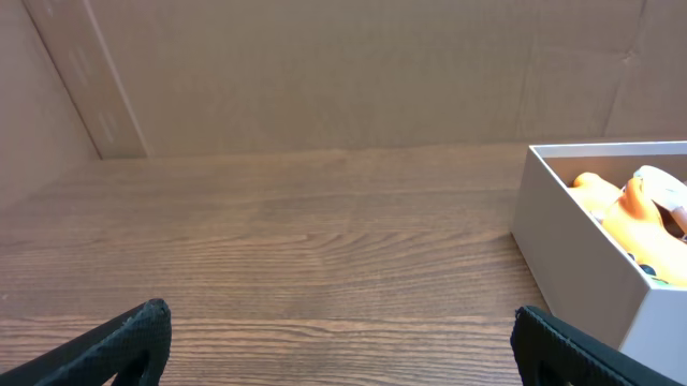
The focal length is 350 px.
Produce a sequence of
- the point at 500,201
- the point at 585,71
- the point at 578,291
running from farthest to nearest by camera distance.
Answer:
the point at 585,71 → the point at 500,201 → the point at 578,291

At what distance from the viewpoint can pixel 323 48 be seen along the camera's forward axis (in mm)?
531

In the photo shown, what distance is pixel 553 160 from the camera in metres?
0.333

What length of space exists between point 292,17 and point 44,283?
1.492 ft

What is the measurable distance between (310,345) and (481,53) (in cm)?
47.6

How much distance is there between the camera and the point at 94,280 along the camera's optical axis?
366 mm

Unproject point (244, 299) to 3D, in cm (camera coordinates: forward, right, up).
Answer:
(32.9, -9.5, -10.0)

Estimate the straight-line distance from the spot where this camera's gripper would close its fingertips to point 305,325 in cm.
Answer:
21.9

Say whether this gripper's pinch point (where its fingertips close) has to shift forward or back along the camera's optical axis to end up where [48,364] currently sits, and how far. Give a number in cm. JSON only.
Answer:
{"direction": "back", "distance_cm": 3.5}

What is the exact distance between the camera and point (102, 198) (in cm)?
52.7

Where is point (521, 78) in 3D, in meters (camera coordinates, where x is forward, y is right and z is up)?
(0.540, 0.275, 0.180)

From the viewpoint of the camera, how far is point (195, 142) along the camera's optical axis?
2.050 ft

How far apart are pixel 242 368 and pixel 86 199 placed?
428 mm

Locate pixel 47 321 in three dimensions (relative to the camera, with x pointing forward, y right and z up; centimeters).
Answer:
(32.2, -27.8, -11.9)

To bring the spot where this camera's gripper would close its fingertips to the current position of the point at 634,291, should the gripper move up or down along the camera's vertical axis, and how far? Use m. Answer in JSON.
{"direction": "down", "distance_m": 0.020}

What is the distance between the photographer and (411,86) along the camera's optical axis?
555 millimetres

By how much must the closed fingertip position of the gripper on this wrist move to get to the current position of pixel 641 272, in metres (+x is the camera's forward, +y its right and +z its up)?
(0.092, 0.162, -0.009)

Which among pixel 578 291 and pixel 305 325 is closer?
pixel 578 291

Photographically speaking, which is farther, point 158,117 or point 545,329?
point 158,117

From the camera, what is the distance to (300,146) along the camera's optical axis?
61.9cm

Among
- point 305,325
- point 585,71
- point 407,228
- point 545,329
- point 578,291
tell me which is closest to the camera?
point 545,329

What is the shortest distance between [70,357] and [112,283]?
14.21 inches

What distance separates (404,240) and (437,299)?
8.8 centimetres

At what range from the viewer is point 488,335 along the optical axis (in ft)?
0.904

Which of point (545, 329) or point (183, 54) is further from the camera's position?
point (183, 54)

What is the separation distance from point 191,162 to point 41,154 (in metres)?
0.231

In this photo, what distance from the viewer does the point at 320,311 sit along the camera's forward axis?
0.309 meters
